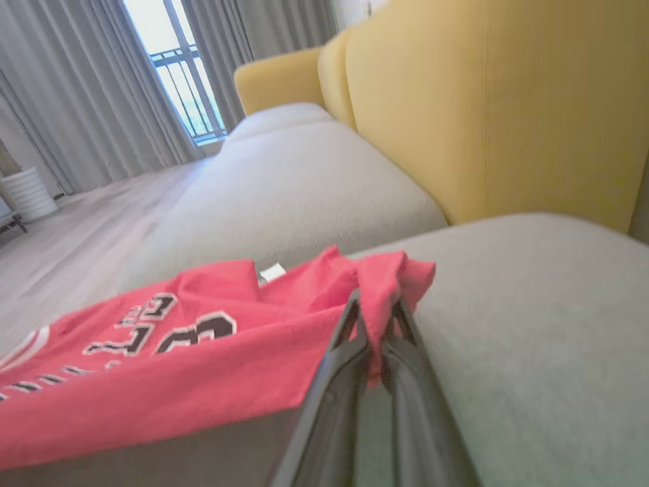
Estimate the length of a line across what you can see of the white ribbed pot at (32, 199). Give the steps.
Real size ≈ 33.5 cm
Endpoints: (18, 173), (41, 216)
Size in pixels = sqrt((41 - 18)^2 + (216 - 173)^2) = 49 px
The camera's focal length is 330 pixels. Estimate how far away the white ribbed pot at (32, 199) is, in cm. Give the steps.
Depth = focal length * real size / size in pixels = 330 * 33.5 / 49 = 225.6 cm
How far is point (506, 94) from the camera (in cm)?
42.0
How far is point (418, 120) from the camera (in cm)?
61.9
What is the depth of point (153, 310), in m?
0.273
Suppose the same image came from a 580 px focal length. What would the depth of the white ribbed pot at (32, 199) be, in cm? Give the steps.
Depth = focal length * real size / size in pixels = 580 * 33.5 / 49 = 396.5 cm
